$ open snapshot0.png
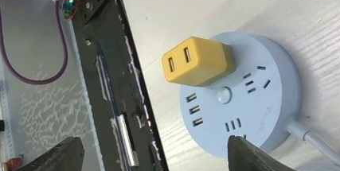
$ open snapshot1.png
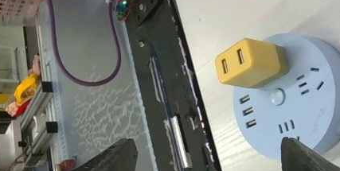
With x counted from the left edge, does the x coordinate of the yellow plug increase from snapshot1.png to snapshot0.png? no
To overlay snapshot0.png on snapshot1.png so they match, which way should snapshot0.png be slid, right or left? right
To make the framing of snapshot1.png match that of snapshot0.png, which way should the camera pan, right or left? right
